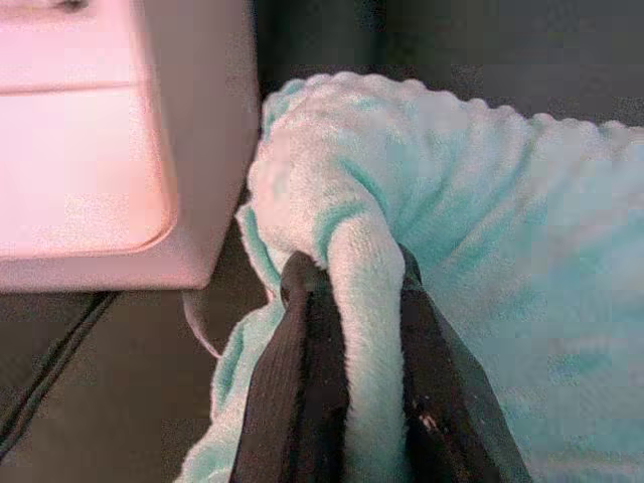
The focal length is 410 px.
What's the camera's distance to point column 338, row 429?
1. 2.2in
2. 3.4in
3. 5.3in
1. 2.2in
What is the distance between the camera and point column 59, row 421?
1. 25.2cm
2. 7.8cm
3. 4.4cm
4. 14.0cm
1. 25.2cm
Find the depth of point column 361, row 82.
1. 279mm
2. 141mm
2. 141mm
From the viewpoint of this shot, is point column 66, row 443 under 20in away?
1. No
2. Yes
2. Yes
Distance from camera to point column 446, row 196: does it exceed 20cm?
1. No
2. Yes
1. No
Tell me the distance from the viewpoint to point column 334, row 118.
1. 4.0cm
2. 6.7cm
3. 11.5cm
3. 11.5cm
